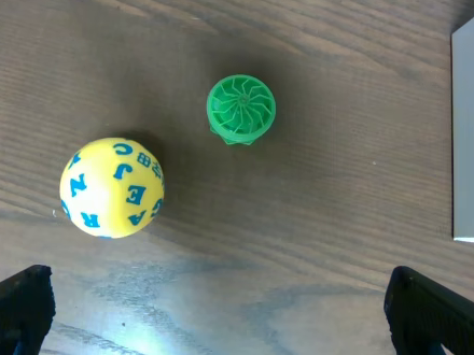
The green toy stays put; if you carried the yellow ball there, would you move it right or left across the image? right
If someone slid the green toy over to the yellow ball, would it travel up or down in the frame? down
